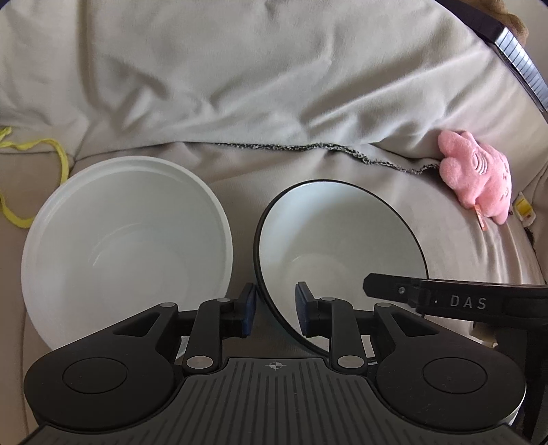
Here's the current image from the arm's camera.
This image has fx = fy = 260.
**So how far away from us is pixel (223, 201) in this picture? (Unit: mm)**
It's 245 mm away.

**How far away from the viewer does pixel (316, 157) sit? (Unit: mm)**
I'd estimate 316 mm.

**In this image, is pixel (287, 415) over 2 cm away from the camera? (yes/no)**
Yes

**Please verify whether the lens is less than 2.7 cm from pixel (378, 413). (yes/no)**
No

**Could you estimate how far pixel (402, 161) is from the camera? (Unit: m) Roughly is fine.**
0.38 m.

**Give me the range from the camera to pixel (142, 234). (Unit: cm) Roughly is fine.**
Somewhere near 21 cm.

